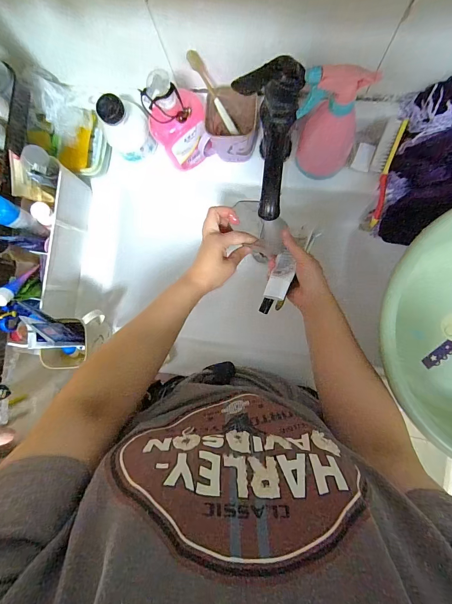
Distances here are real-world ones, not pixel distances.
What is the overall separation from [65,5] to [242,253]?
0.437m

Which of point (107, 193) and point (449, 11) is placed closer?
point (449, 11)

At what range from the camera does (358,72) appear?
1.154ft

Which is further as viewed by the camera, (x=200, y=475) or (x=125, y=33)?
(x=125, y=33)

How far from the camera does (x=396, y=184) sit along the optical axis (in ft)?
1.685

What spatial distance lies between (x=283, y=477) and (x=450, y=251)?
0.469 meters

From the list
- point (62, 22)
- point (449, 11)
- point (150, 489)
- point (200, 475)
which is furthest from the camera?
point (62, 22)

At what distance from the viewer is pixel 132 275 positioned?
0.620 metres

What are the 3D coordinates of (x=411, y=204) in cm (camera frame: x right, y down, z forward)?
(30.1, -15.8, 49.9)

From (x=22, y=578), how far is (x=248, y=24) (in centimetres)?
63.1

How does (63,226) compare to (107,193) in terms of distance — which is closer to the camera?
(63,226)

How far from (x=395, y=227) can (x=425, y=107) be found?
175 millimetres

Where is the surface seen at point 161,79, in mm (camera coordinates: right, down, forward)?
(-82, -281, 389)

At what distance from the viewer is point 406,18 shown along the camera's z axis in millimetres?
358

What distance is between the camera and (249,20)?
1.451 feet

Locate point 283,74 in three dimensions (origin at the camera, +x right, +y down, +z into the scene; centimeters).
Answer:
(6.9, -27.1, 36.7)

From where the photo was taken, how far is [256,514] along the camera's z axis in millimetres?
213

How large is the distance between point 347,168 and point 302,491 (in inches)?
19.23

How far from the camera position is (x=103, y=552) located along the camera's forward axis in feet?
0.559

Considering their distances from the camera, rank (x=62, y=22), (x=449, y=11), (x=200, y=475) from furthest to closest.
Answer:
(x=62, y=22) → (x=449, y=11) → (x=200, y=475)

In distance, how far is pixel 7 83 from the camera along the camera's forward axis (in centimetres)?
43.5

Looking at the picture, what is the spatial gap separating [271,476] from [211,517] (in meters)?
0.055

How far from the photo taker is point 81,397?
13.43 inches
